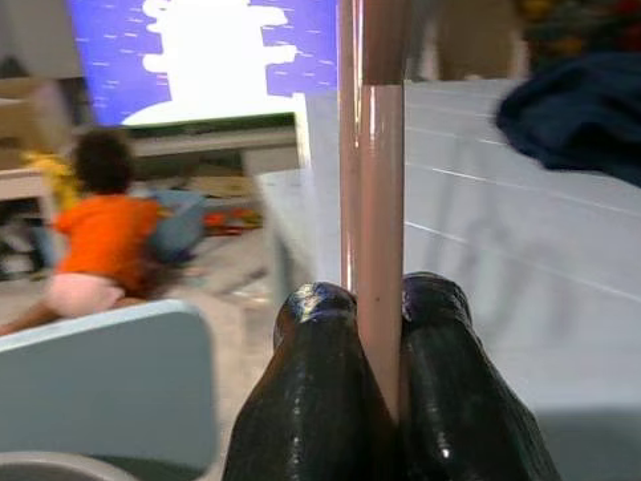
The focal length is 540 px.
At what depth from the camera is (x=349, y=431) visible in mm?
61

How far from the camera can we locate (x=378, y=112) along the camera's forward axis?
0.078 metres

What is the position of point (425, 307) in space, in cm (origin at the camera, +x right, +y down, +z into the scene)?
(1.6, 1.0, 8.0)

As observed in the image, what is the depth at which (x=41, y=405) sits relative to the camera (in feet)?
1.459

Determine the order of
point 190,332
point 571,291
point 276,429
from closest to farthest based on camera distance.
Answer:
point 276,429 → point 571,291 → point 190,332

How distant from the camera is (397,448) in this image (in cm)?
6.9

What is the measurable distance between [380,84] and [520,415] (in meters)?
0.048

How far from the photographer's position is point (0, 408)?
1.418ft

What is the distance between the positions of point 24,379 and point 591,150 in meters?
0.488

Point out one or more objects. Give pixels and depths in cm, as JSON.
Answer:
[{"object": "coppery shaft", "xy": [370, 153], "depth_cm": 7.7}]

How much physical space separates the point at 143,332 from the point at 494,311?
32.7cm

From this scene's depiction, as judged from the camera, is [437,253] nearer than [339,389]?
No

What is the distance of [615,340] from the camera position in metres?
0.224

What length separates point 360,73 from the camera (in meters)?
0.080

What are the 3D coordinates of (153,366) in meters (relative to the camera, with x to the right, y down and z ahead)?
(-0.149, 0.112, 0.478)

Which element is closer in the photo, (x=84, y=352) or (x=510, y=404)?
(x=510, y=404)

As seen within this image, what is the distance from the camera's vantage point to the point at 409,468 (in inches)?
2.41

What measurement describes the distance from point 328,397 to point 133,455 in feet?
1.598
